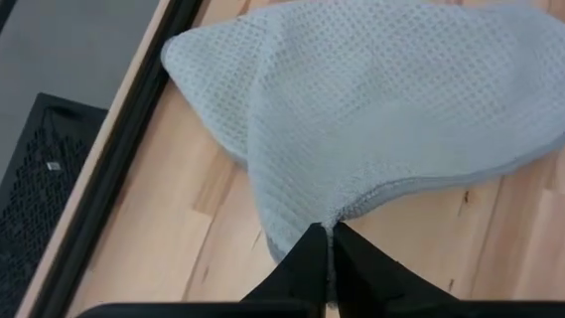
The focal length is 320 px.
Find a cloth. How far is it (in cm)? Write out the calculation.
Position in the image: (376, 99)
Edges: (225, 147), (559, 21)
Size in pixels = sqrt((559 - 225)^2 + (147 - 21)^2) = 357 px
Actual size: about 28.9 cm
Distance from the camera = focal length * actual size / size in pixels = 320 * 28.9 / 357 = 25.9 cm
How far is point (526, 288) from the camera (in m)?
0.26
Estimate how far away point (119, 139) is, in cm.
30.3
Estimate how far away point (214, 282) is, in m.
0.28
